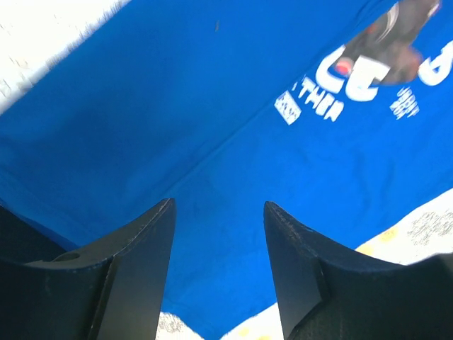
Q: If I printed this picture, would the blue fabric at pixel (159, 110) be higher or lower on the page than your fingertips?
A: higher
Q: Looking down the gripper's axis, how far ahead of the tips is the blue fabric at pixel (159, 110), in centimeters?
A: 9.1
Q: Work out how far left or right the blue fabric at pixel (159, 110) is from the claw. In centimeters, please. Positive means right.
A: -4.6
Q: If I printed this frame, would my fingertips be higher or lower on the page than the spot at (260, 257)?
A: higher
